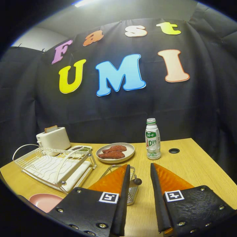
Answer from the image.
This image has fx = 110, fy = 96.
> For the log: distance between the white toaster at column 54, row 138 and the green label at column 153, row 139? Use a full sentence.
The vector from the white toaster at column 54, row 138 to the green label at column 153, row 139 has a length of 0.583 metres.
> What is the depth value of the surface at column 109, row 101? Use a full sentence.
The estimated depth of the surface at column 109, row 101 from the camera is 0.717 metres.
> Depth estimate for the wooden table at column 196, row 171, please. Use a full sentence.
Relative to the camera, the wooden table at column 196, row 171 sits at a depth of 0.250 metres.
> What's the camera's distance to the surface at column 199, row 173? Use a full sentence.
Along the camera's viewing axis, the surface at column 199, row 173 is 0.234 metres out.
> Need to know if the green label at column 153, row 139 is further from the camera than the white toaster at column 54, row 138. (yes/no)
no
